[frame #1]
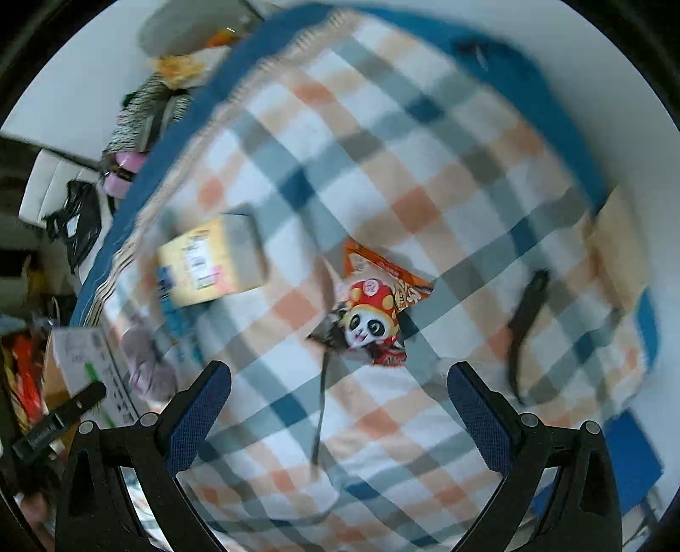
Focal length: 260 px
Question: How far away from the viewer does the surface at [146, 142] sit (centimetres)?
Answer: 67.1 centimetres

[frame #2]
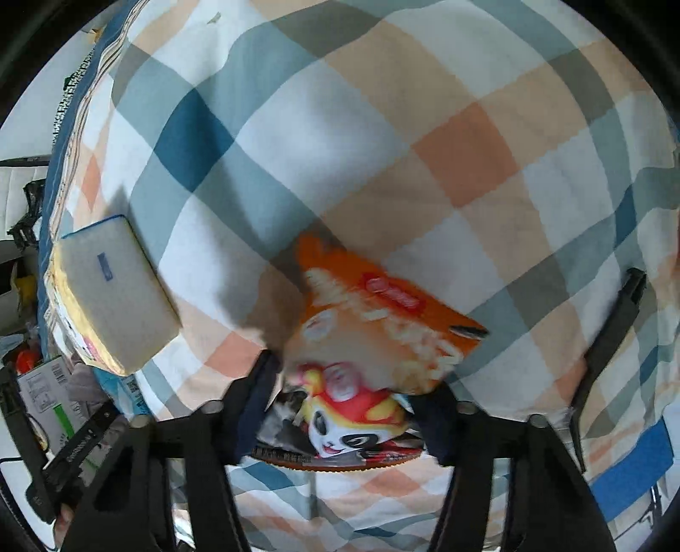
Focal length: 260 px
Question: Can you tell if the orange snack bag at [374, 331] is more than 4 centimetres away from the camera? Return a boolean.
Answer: True

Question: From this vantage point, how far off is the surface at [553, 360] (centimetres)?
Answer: 10.8 centimetres

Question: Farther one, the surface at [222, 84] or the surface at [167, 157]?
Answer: The surface at [167, 157]

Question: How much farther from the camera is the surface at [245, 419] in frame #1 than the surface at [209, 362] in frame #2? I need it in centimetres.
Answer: 12.2 centimetres

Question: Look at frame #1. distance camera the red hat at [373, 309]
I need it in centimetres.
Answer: 20.8 centimetres

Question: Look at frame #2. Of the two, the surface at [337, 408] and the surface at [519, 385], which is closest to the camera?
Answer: The surface at [337, 408]

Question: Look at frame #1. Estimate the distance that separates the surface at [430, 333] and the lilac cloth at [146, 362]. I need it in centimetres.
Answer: 34.3 centimetres

